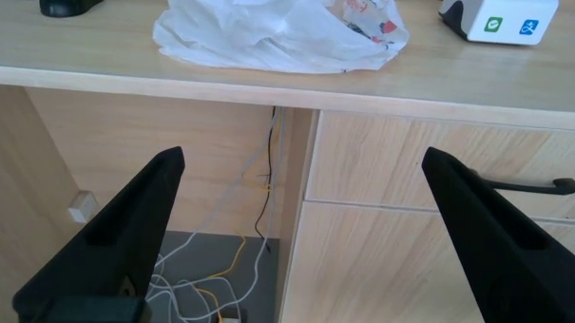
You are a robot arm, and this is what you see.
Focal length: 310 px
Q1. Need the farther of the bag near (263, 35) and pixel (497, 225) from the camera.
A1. bag near (263, 35)

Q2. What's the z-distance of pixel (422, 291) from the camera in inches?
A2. 21.1

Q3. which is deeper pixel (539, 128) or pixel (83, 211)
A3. pixel (83, 211)

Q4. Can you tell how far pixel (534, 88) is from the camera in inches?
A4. 13.2

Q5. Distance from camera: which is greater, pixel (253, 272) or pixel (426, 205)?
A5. pixel (253, 272)

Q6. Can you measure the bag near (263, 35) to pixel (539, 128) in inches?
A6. 11.0

